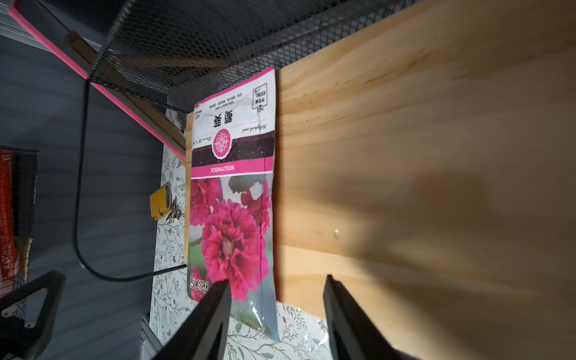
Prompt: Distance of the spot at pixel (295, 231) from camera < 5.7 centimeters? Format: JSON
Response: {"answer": false}

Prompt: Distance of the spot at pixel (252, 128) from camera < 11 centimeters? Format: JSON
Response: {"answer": false}

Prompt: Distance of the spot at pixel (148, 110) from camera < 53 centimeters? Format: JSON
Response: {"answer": true}

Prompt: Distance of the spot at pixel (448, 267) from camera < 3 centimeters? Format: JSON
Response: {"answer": false}

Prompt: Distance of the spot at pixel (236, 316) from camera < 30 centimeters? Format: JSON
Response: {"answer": true}

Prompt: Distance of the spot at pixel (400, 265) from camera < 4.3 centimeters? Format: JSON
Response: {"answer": false}

